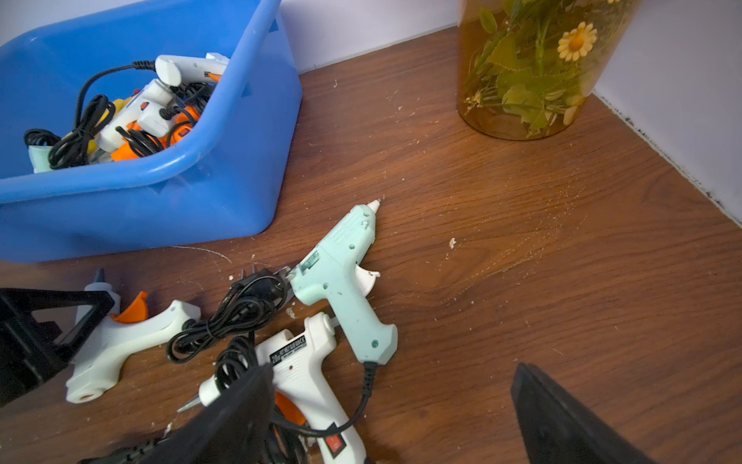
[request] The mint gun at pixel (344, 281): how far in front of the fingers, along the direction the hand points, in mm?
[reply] 114
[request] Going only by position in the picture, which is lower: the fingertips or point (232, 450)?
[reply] point (232, 450)
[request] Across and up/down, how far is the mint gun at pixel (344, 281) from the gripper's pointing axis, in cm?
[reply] 3.7 to the left, 4.1 down
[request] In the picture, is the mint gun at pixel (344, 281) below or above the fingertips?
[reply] above
